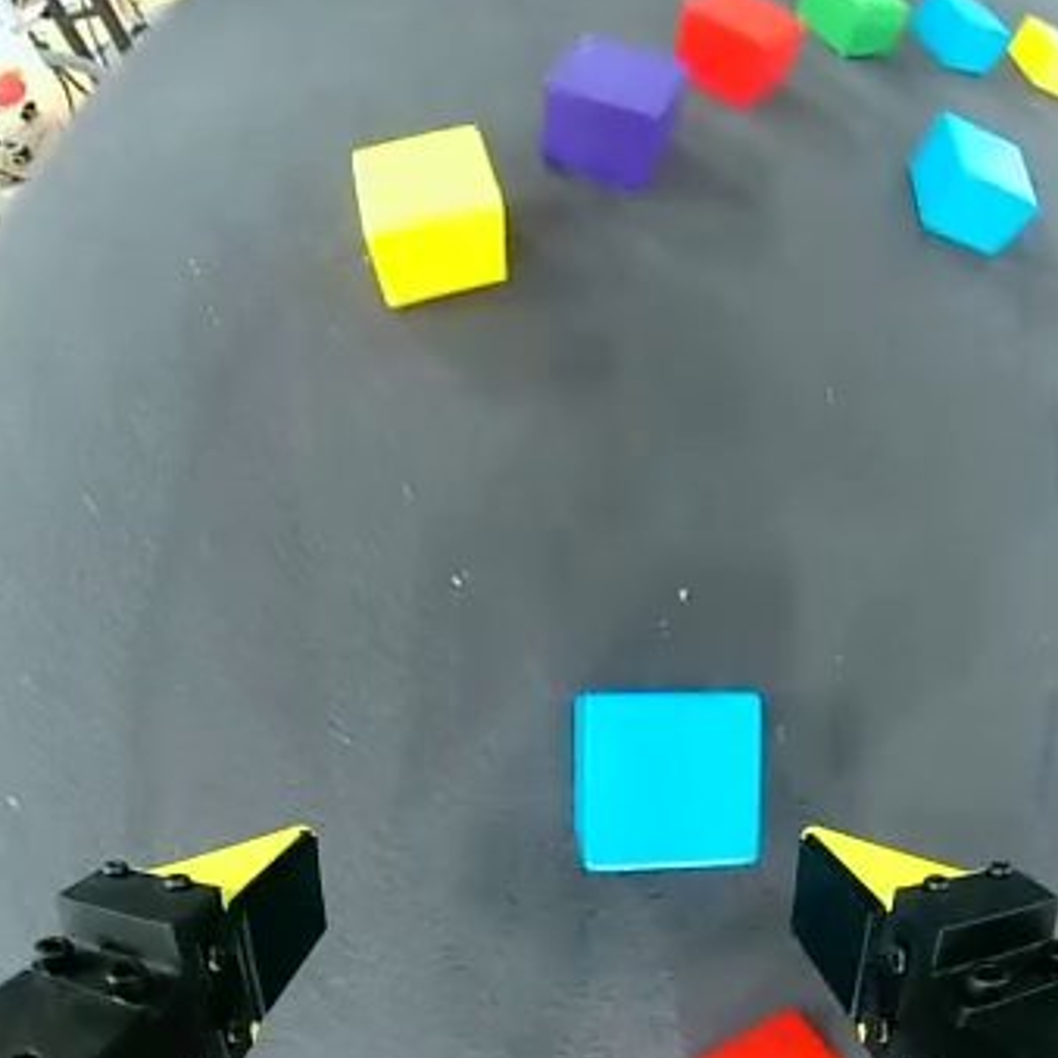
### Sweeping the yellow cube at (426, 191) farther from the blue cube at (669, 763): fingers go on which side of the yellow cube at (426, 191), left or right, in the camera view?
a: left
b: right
b

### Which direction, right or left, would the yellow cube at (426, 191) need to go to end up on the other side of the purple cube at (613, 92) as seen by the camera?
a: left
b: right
b

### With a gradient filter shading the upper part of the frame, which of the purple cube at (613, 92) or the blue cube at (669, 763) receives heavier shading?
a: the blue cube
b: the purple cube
b

